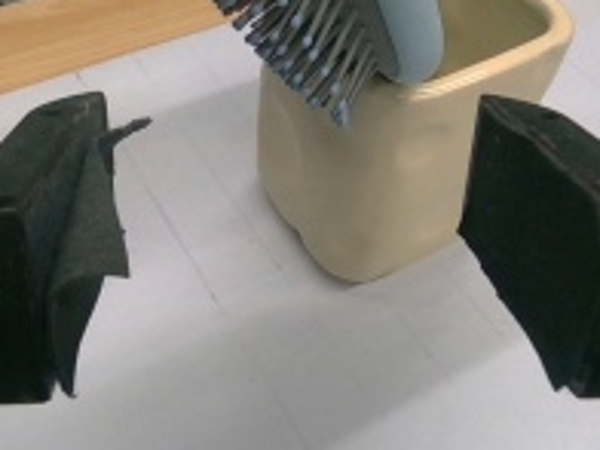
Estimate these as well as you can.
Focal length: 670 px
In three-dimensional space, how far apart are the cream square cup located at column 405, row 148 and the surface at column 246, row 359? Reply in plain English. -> As the crow flies, the cream square cup located at column 405, row 148 to the surface at column 246, row 359 is 104mm.
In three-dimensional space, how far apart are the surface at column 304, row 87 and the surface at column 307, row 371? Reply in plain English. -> As the crow flies, the surface at column 304, row 87 to the surface at column 307, row 371 is 129mm.
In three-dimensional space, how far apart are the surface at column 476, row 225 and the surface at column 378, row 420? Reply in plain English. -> As the crow flies, the surface at column 476, row 225 to the surface at column 378, row 420 is 146mm.
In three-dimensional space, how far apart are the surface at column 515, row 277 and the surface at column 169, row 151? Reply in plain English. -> As the crow flies, the surface at column 515, row 277 to the surface at column 169, row 151 is 232mm.
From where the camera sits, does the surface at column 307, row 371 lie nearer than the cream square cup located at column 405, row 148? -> no
